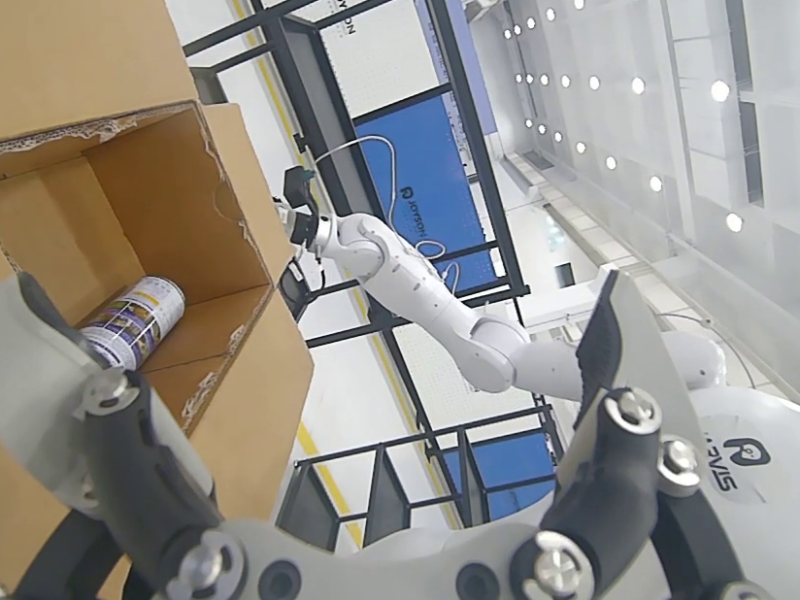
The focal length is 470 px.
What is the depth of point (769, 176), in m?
4.324
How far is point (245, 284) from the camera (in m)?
0.570
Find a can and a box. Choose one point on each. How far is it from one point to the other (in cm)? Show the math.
Can: at (134, 321), depth ≈ 45.3 cm
Box: at (86, 172), depth ≈ 52.0 cm
Offset in the image plane ≈ 18.5 cm
Depth offset = 52.0 - 45.3 = 6.7 cm
Distance = √(offset in the image plane² + depth offset²) = √(18.5² + 6.7²) = 19.7 cm
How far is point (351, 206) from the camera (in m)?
1.133
